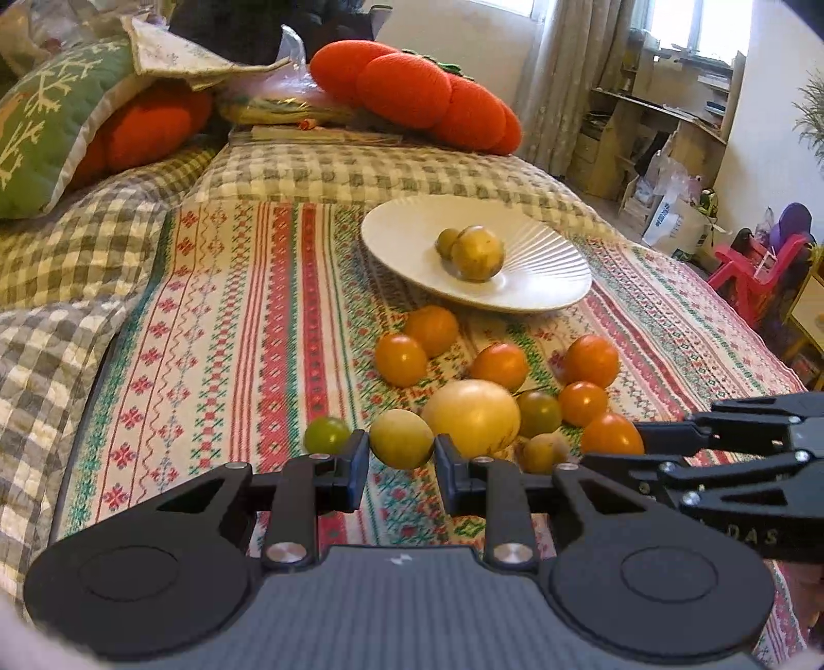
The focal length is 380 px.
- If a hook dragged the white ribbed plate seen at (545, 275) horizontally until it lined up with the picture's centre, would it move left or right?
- Left.
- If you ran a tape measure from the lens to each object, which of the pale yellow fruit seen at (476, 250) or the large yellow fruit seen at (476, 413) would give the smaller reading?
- The large yellow fruit.
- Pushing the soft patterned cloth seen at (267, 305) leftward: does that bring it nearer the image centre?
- No.
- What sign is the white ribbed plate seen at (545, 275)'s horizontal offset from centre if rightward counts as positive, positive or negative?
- Positive.
